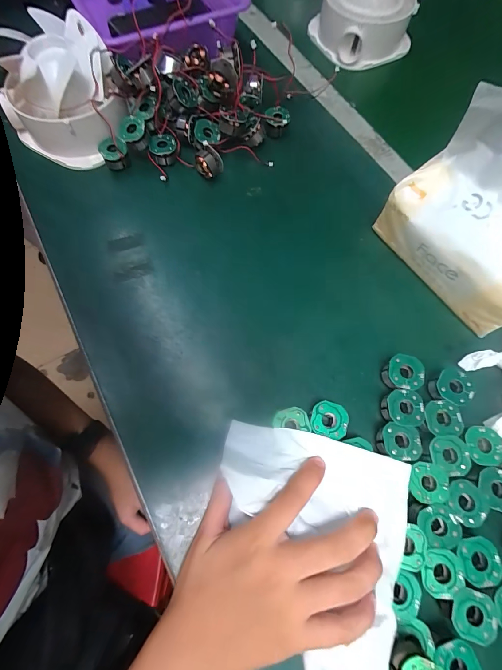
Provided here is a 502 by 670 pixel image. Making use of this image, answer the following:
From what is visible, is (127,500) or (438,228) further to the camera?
(127,500)

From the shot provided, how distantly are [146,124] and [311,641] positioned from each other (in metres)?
0.50

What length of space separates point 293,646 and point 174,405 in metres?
0.30

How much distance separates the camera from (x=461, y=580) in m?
0.22

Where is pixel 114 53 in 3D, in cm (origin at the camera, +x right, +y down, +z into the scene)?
(-15.5, -31.7, 33.3)

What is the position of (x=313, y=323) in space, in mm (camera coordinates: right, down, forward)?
(68, -12, 332)

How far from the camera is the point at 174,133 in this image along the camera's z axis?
372 mm

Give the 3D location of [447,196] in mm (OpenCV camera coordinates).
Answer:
(171, -121, 268)

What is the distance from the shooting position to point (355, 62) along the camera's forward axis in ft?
1.52

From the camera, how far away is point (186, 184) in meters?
0.36

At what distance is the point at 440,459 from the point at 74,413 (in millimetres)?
419

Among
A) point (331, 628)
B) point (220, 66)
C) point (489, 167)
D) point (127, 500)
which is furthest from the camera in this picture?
point (127, 500)

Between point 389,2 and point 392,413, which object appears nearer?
point 392,413

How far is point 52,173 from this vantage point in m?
0.36

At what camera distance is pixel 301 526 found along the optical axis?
0.22 metres

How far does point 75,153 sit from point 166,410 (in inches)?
14.07

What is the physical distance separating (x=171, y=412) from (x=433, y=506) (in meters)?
0.34

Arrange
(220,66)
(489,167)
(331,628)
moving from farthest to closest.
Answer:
(220,66)
(489,167)
(331,628)

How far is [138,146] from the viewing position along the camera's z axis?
1.128ft

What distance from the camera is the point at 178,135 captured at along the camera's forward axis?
14.63 inches

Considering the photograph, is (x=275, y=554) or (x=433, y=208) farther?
(x=433, y=208)

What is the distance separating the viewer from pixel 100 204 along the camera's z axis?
369mm

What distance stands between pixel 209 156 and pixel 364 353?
0.914 feet
